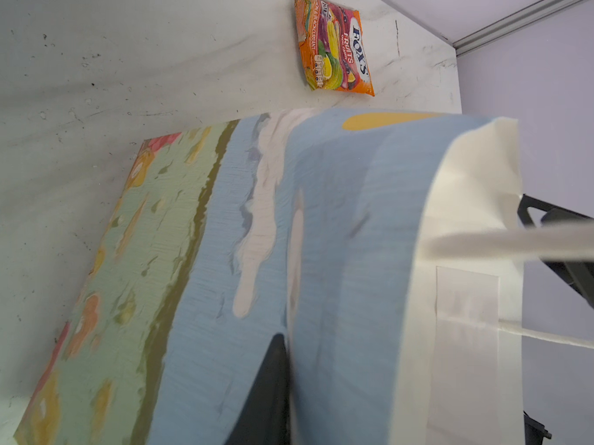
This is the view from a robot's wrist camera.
Q: Before grasping the orange packet, should you move the gripper right? Write 1 for yes and 0 for no.
A: 1
Q: How much do I need to move up or down, in my own frame, to center the gripper on the orange packet? Answer in mm.
A: up 85 mm
